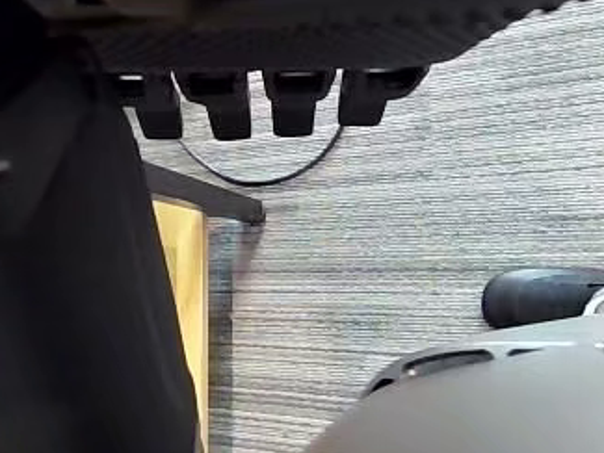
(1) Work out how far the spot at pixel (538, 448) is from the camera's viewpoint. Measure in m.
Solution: 0.068
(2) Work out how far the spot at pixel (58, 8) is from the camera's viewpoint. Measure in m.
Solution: 0.051
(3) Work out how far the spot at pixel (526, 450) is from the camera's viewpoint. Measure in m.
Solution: 0.068
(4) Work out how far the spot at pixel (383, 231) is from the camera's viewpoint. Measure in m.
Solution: 0.573
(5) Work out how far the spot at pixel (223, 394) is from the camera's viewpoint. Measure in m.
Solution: 0.617
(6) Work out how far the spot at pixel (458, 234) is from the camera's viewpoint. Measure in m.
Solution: 0.551
